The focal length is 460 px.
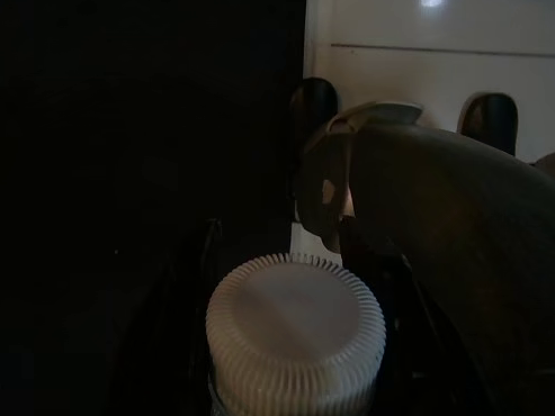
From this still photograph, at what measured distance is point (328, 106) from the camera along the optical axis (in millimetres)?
588

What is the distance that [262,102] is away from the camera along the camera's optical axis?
603 millimetres

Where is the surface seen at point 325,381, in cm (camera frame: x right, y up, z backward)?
(0.7, -2.5, -6.7)

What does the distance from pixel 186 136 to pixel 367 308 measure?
562mm

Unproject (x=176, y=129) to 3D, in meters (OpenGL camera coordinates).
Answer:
(-0.137, 0.106, -0.605)

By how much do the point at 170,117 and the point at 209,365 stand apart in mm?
565

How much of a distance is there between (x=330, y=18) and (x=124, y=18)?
0.264 meters

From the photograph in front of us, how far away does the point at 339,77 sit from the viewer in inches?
23.13

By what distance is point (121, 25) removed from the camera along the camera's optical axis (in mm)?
568

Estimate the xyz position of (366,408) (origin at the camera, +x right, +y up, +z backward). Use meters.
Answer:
(0.014, -0.032, -0.074)

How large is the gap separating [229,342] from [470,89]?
0.621 meters

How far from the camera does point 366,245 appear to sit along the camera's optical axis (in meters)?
0.093

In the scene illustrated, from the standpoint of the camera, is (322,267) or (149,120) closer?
(322,267)

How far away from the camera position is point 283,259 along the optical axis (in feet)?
0.270

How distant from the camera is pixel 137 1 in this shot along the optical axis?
0.561 m

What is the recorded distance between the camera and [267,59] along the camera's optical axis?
0.589 meters

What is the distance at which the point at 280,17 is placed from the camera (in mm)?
578

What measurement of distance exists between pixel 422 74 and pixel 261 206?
0.276 meters

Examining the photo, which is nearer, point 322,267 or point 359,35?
point 322,267

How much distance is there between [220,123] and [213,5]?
0.494 ft

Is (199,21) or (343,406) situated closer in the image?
(343,406)
